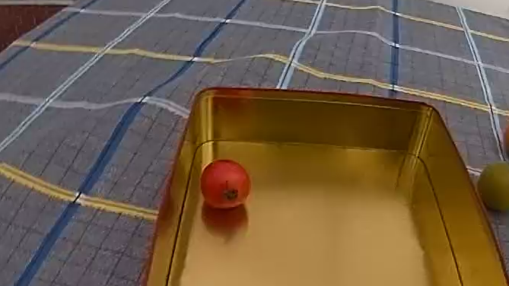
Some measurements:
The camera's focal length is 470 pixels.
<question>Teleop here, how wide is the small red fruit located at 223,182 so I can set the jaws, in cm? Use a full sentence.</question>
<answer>The real width of the small red fruit located at 223,182 is roughly 3.0 centimeters.</answer>
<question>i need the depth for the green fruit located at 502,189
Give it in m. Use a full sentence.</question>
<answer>From where the picture was taken, the green fruit located at 502,189 is about 0.290 meters away.</answer>
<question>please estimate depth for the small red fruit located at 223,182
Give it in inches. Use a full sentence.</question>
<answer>Seen from the camera, the small red fruit located at 223,182 lies at a depth of 11.1 inches.</answer>
